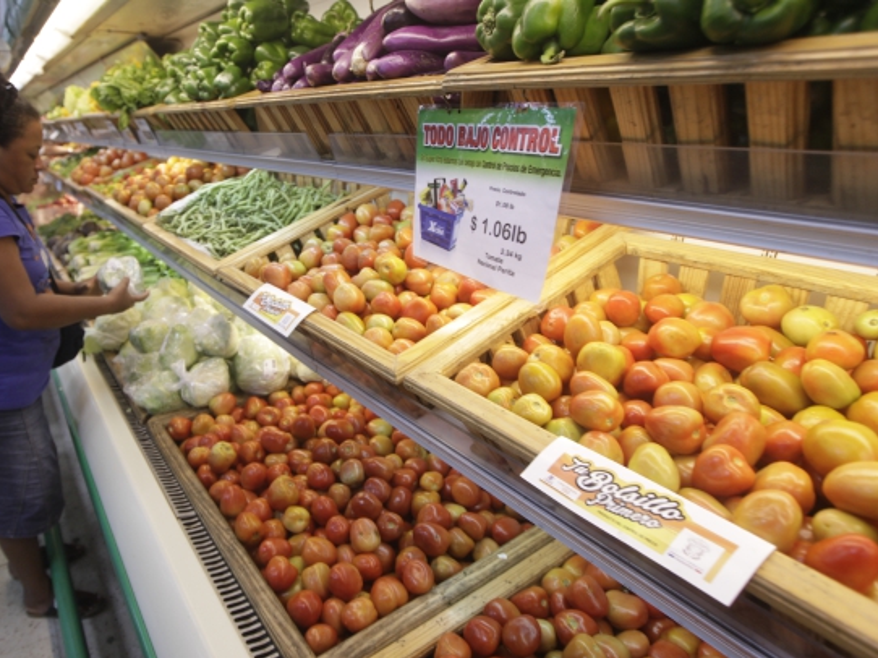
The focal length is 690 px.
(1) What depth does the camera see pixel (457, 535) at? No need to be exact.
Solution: 113 centimetres
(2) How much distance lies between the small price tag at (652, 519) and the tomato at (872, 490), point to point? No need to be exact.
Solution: 17 centimetres
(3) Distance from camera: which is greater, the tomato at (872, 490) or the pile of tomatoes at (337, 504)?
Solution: The pile of tomatoes
